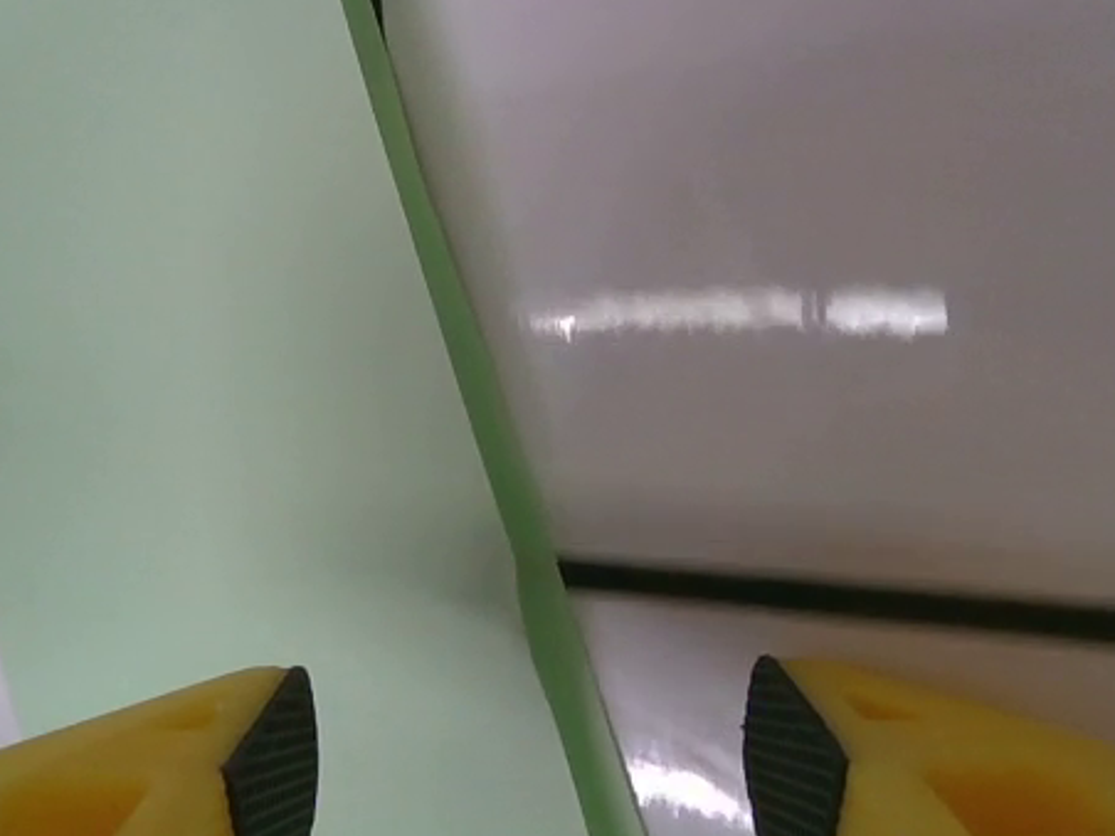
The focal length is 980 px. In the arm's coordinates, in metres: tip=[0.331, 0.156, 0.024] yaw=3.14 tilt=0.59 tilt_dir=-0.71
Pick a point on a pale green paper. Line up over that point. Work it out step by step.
Pale green paper: at (223, 474)
Going straight down, the gripper lands at: (594, 656)
Gap right in the picture ≈ -0.052 m
Gap up in the picture ≈ 0.016 m
Picture right, in the arm's axes = (cos(yaw), sin(yaw)) = (cos(3.14), sin(3.14)) = (-1.000, 0.002)
Picture up, in the arm's axes = (-sin(yaw), cos(yaw)) = (-0.002, -1.000)
Move = gap right · picture right + gap up · picture up = -0.052 · (-1.000, 0.002) + 0.016 · (-0.002, -1.000) = (0.052, -0.016) m
Target = tip + move = (0.331, 0.156) + (0.052, -0.016) = (0.383, 0.140) m
Length of the move = √(0.052² + (-0.016)²) = 0.054 m
Lined up before the move (within 0.02 m)? 0.054 ≥ 0.02, so no
